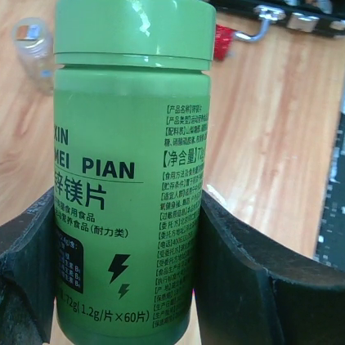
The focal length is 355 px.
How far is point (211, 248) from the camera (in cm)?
10.5
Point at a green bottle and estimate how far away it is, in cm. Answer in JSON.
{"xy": [131, 116], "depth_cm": 9.1}
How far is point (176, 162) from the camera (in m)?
0.098
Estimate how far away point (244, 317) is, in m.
0.078
